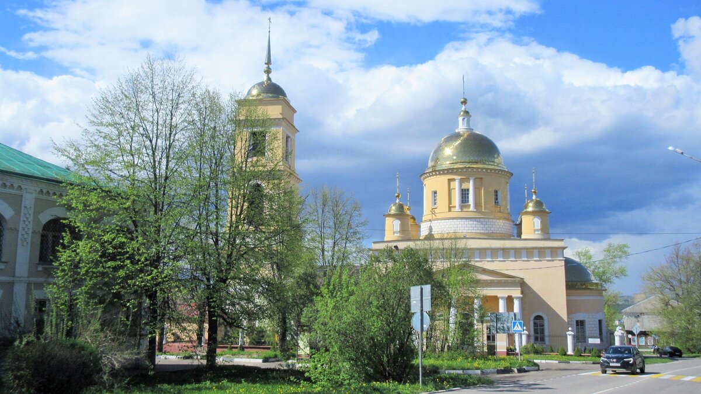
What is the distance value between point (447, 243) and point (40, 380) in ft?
108

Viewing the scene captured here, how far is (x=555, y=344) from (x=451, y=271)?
18742mm

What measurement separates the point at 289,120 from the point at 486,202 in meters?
20.1

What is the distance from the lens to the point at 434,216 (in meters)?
52.1

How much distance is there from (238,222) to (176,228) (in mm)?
2252

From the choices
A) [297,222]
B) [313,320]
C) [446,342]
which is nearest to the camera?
[313,320]

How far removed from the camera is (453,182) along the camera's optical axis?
169 ft

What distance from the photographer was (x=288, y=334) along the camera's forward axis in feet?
85.4

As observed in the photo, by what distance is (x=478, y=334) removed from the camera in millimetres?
27484

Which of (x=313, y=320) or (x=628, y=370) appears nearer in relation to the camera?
(x=313, y=320)

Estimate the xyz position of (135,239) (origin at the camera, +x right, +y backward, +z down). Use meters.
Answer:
(-7.02, -20.27, 1.37)

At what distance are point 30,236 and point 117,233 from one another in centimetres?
355

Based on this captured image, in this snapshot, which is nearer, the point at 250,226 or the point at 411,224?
the point at 250,226

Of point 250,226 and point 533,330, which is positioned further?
point 533,330

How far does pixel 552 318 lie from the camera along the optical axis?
157 feet

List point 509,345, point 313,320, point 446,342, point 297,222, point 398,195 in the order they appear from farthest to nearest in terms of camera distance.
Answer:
point 398,195
point 509,345
point 446,342
point 297,222
point 313,320

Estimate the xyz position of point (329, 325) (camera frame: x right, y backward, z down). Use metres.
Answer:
(-0.59, -17.73, 3.68)

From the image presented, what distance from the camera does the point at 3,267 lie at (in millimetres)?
20844

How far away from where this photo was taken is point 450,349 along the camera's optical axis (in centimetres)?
2838

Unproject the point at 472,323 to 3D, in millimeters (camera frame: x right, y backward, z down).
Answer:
(5796, -29500, 6032)

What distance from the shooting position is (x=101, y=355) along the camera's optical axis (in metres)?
16.2

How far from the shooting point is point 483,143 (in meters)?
52.6

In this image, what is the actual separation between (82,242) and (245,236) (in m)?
5.21
